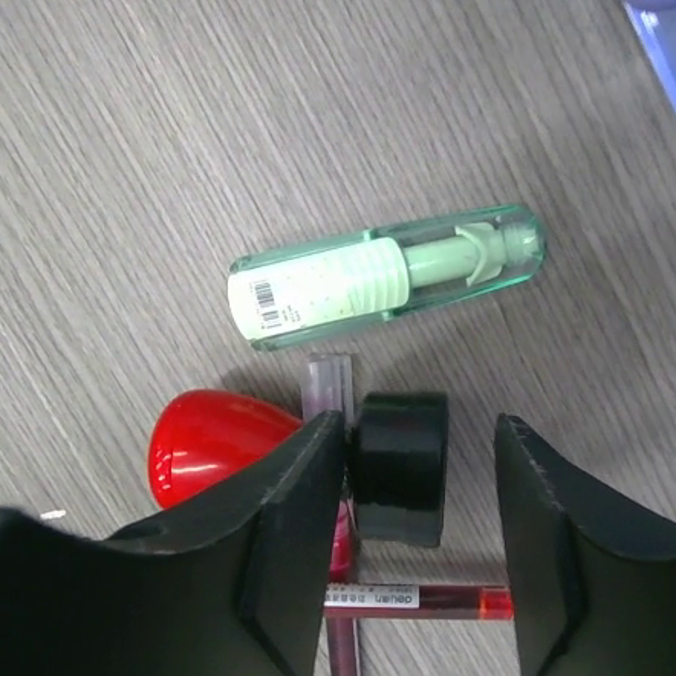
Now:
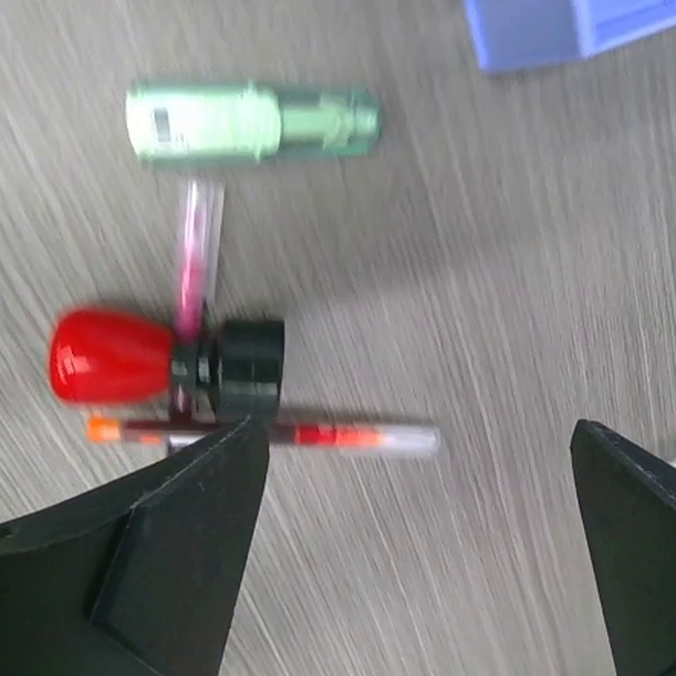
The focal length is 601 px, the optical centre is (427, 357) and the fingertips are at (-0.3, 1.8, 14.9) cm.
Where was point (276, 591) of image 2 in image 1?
out of view
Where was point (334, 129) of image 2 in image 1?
[478, 262]
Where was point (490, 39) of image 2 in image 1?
out of view
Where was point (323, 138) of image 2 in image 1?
[466, 275]
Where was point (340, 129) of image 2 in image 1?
[487, 260]
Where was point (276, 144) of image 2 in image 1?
[404, 299]
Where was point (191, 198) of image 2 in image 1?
[312, 379]
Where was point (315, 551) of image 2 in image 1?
out of view
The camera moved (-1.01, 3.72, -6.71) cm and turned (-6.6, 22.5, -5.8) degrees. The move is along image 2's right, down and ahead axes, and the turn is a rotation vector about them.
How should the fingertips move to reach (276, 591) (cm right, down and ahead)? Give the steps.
Match in image 1: out of view, so can't triangulate
Estimated depth ≈ 28.4 cm
Right of the camera = (x - centre x) * depth / focal length = (276 - 427) * 28.4 / 601 = -7.1 cm
Down from the camera = (y - centre y) * depth / focal length = (591 - 357) * 28.4 / 601 = 11.1 cm
Offset = (right, down, depth) - fingertips = (-7.1, 11.1, 28.4) - (-0.3, 1.8, 14.9) = (-6.8, 9.3, 13.5) cm
Between the fingers? no
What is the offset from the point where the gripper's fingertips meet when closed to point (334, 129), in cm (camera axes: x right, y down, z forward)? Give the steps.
Match in image 1: (478, 262)
Lens distortion: small
With the camera's turn undone = (478, 262) rotated by (6.6, -22.5, 5.8) degrees = (248, 176)
Shift in x = 248 - 334 = -86 px
Pixels from centre = 248 - 427 = -179 px
Depth = (focal length * move right - pixels from centre * move ahead) / shift = (601 * (-1.01) - (-179) * (-6.71)) / (-86) = (-607.01 - 1201.09) / (-86) = -1808.1 / (-86) = 21.0 cm
Right of the camera = (x - centre x) * depth / focal length = (334 - 427) * 21.0 / 601 = -3.2 cm
Down from the camera = (y - centre y) * depth / focal length = (129 - 357) * 21.0 / 601 = -8.0 cm
Offset = (right, down, depth) - fingertips = (-3.2, -8.0, 21.0) - (-0.3, 1.8, 14.9) = (-2.9, -9.8, 6.1) cm
Between the fingers? no
